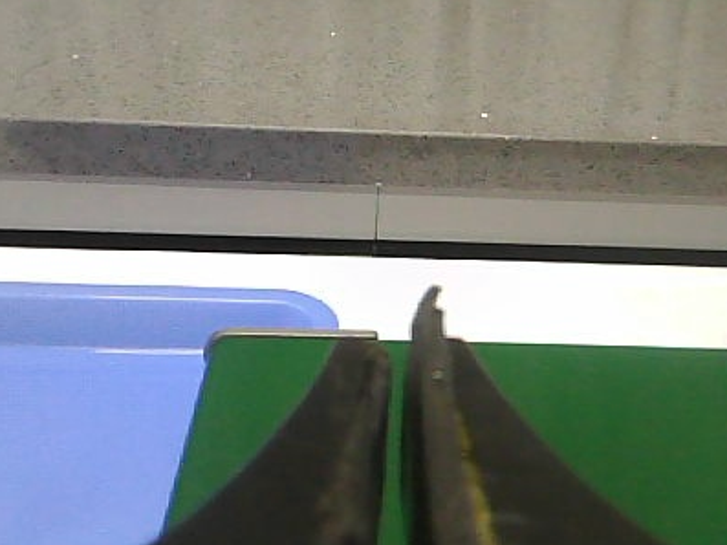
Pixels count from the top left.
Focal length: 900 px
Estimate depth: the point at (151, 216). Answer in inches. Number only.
24.1
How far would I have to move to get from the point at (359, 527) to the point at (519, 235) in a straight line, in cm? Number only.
54.5
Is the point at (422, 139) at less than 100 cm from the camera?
Yes.
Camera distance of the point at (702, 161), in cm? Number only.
56.6
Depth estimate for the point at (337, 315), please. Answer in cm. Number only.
56.4
